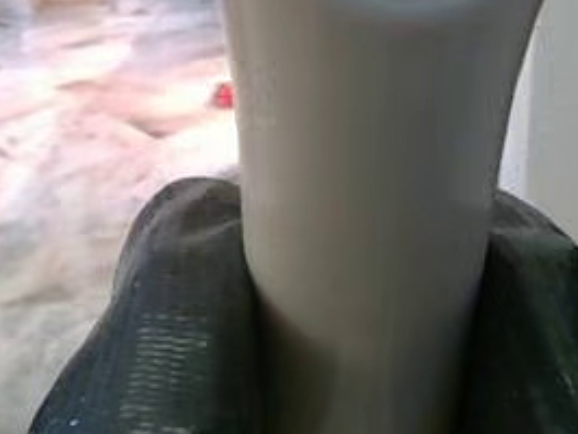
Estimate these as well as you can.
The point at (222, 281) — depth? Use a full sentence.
The point at (222, 281) appears at a camera distance of 2.8 inches.

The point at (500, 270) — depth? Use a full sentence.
The point at (500, 270) appears at a camera distance of 3.1 inches.

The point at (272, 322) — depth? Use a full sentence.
The point at (272, 322) appears at a camera distance of 3.0 inches.

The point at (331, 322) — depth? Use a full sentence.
The point at (331, 322) appears at a camera distance of 2.9 inches.

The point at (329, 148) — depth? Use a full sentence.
The point at (329, 148) appears at a camera distance of 2.5 inches.

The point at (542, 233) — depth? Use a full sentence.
The point at (542, 233) appears at a camera distance of 3.2 inches.

